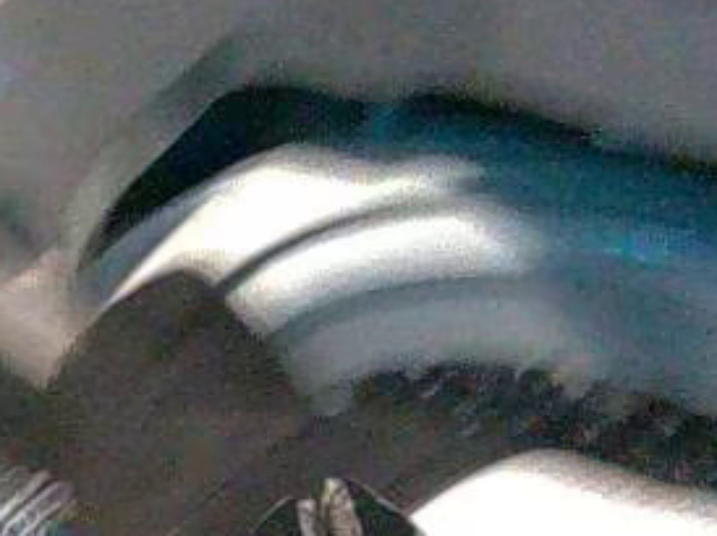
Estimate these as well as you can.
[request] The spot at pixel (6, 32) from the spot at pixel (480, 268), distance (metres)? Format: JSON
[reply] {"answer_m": 0.273}
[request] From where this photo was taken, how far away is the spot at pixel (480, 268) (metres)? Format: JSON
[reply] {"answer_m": 0.502}
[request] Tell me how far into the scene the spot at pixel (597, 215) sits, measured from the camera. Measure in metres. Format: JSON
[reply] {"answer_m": 0.490}
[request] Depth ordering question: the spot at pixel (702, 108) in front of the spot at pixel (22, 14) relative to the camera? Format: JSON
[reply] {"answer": false}
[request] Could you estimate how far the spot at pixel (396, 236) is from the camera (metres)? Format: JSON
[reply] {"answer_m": 0.473}
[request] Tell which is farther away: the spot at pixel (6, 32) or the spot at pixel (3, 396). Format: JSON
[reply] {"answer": "spot at pixel (6, 32)"}
